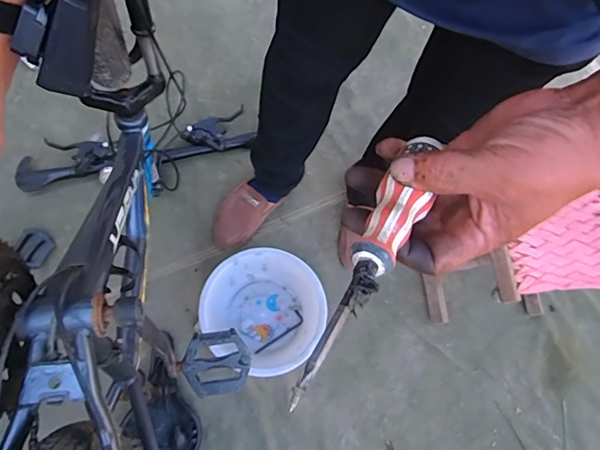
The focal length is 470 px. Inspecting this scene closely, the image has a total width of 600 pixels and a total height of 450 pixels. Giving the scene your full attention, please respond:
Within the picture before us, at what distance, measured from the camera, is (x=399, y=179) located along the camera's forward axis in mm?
276

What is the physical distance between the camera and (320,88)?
28.98 inches

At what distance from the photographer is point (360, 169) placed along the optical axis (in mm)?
320

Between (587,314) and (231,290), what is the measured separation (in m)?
0.784

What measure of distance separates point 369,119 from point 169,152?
1.620ft

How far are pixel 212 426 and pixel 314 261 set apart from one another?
1.314ft

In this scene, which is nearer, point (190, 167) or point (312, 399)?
point (312, 399)

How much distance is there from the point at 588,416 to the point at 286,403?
0.623 m

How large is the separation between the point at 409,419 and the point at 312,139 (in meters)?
0.590

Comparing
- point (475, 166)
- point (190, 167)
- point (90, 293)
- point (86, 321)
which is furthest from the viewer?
point (190, 167)

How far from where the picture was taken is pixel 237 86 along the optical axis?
1.145 metres

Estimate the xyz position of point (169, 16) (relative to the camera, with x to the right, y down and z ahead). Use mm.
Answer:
(-324, -519, 1160)

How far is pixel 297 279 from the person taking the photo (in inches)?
37.88

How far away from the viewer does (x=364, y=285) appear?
9.56 inches

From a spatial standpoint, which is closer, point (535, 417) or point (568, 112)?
point (568, 112)

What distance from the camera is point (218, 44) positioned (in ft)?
3.860

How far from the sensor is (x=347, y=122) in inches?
45.64

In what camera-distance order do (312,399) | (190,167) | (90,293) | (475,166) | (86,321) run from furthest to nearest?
(190,167) → (312,399) → (90,293) → (86,321) → (475,166)

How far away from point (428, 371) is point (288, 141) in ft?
1.840

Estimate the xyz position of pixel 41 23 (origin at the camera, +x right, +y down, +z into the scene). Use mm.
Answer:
(-159, -124, 284)

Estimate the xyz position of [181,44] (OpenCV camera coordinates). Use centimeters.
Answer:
(-29.5, -44.7, 115.8)

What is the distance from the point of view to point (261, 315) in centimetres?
99.0

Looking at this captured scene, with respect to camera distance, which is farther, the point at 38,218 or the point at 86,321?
the point at 38,218
